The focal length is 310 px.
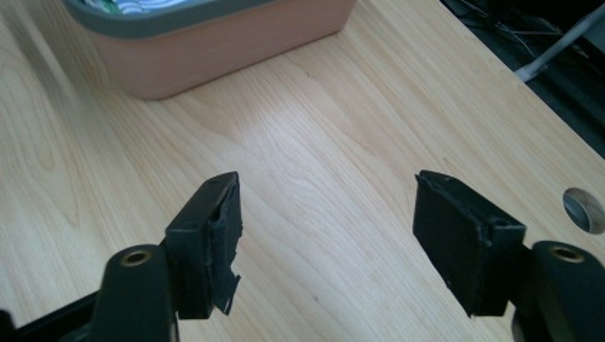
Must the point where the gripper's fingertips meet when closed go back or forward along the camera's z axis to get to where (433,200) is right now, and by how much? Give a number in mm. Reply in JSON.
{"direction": "back", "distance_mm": 23}

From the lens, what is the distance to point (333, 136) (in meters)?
0.287

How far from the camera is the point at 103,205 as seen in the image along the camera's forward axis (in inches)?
8.64

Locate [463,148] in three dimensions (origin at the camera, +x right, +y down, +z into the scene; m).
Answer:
(0.164, -0.022, 0.315)

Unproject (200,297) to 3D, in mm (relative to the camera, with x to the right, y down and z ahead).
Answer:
(-22, 27, 66)

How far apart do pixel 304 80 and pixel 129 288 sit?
0.279 meters

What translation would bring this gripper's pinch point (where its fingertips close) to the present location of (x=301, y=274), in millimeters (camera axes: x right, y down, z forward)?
(-9, 70, 116)

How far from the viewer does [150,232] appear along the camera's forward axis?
0.218m

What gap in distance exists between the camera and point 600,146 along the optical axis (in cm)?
134.4

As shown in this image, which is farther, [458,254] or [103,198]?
[103,198]

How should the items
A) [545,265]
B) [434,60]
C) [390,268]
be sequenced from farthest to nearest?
[434,60] > [390,268] > [545,265]

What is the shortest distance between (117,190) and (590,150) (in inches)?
19.05

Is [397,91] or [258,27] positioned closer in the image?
[258,27]

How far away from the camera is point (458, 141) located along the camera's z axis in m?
0.317

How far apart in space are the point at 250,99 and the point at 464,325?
0.258 m

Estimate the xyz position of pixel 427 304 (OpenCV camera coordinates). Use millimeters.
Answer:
(97, 103, 238)

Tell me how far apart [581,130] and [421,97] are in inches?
59.91

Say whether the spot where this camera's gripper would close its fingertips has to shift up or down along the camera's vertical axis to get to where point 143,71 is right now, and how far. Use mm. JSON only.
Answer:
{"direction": "up", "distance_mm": 79}

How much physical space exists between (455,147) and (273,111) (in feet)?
0.614

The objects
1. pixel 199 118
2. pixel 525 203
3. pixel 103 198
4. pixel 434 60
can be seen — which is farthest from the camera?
pixel 434 60

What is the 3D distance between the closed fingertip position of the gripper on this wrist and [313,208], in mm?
142

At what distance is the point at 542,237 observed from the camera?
288mm

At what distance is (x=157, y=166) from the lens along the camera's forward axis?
0.240 meters

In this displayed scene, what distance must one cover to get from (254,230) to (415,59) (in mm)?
272

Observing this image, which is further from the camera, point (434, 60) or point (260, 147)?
point (434, 60)

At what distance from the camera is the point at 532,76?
1.428 meters

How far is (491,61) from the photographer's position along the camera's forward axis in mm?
387
